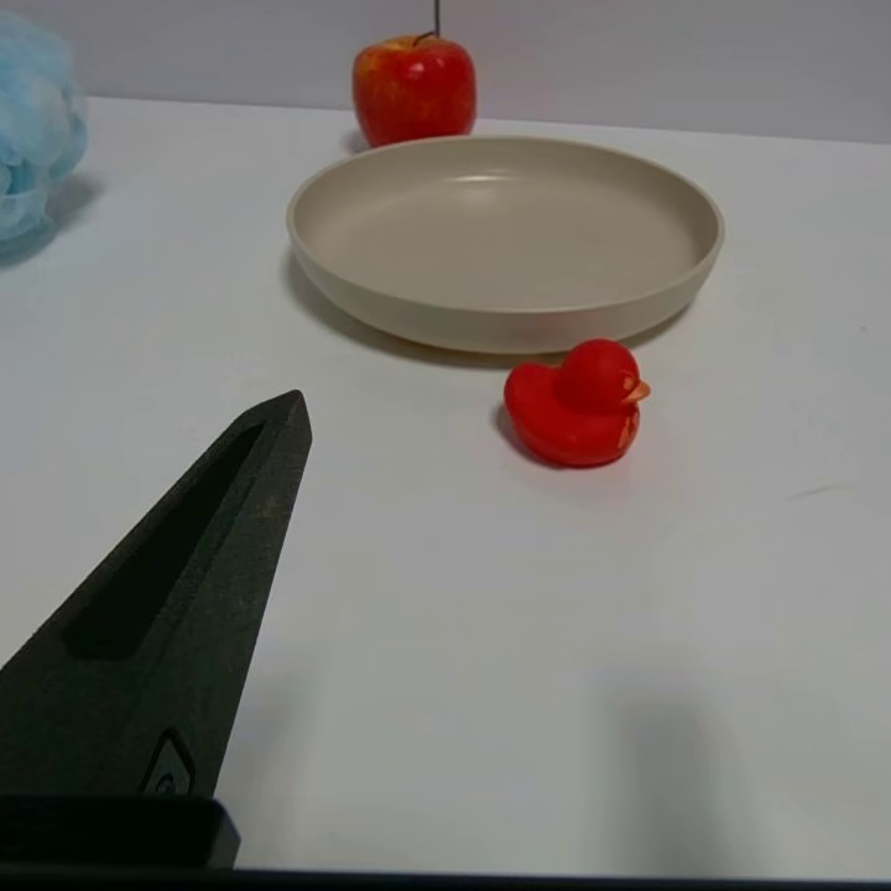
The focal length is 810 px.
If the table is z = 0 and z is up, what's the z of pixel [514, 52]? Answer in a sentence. It's 43 millimeters up.
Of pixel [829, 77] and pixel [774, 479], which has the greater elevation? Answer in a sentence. It's pixel [829, 77].
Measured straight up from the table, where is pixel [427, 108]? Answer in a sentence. It's 39 millimeters up.
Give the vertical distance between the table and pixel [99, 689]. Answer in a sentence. It's 126 millimeters up.
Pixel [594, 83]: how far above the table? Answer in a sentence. Its height is 26 millimeters.
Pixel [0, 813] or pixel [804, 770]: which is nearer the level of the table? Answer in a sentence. Pixel [804, 770] is lower.
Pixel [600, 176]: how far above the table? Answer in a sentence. It's 19 millimeters up.
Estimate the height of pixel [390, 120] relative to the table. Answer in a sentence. It's 31 millimeters up.
